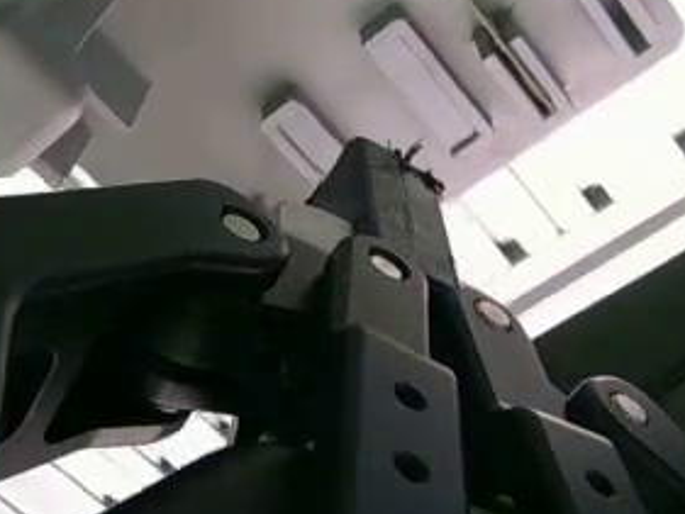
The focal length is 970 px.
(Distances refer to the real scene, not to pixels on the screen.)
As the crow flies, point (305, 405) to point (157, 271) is 2 cm.
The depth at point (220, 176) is 37 cm.
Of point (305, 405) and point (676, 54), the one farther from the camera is point (676, 54).
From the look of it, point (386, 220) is 14 cm from the camera.
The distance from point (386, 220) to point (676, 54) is 25 cm.
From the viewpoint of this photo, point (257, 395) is 11 cm away.
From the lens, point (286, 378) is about 11 cm away.
